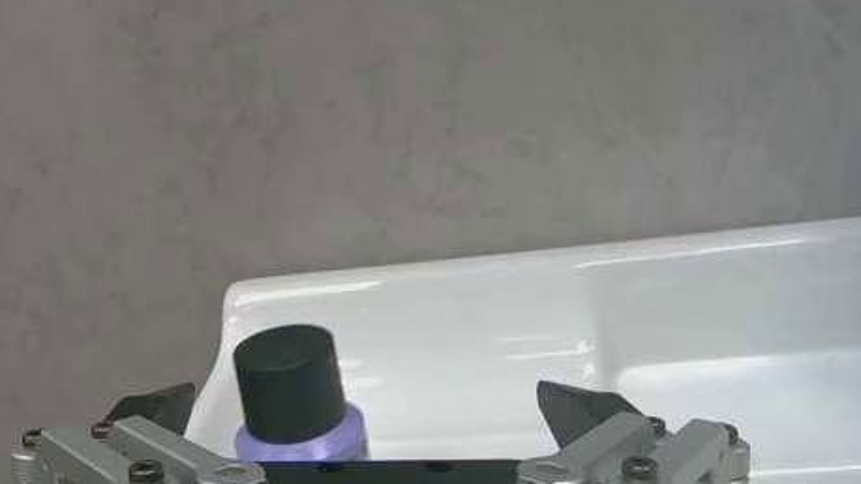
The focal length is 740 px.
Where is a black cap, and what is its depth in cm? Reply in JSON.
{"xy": [286, 366], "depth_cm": 21.9}
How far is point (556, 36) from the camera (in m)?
0.379
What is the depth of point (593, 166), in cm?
39.6
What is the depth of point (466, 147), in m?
0.403
